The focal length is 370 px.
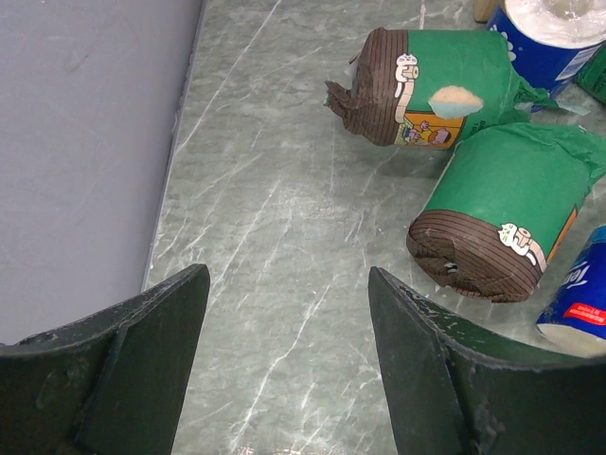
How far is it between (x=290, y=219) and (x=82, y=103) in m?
0.22

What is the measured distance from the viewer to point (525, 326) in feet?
1.19

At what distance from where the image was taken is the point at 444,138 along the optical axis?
354 millimetres

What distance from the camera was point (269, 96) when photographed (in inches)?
17.46

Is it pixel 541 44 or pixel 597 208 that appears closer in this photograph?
pixel 541 44

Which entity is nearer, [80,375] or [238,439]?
[80,375]

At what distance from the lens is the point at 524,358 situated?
2.49 inches

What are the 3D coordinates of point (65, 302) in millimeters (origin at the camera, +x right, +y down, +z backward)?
(-209, 64, -325)

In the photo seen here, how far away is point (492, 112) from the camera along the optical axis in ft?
1.06

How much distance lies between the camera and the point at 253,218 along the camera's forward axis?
0.41 metres

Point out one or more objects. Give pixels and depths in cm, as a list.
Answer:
- table [265,190]: 41.7 cm

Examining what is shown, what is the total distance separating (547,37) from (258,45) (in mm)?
310

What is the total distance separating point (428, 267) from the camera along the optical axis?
36.0 cm

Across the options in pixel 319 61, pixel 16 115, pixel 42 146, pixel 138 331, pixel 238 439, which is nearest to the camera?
pixel 138 331

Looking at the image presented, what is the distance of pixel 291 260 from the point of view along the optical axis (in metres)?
0.40

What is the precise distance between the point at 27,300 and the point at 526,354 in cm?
34.4

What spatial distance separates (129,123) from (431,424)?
39.5 cm

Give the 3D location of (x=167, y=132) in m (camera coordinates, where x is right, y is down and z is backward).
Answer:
(-0.161, -0.117, -0.441)
